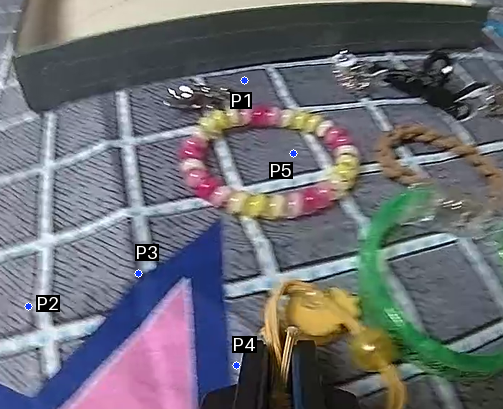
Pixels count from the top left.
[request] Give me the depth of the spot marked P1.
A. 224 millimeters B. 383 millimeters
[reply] A.
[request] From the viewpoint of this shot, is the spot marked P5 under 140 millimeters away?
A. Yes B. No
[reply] B.
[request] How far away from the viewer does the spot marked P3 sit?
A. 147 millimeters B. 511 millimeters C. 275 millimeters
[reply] A.
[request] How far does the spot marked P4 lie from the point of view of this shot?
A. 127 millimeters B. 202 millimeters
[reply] A.
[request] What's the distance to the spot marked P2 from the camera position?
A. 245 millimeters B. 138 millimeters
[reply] B.
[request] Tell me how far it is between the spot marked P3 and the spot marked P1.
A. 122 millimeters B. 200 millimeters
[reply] A.
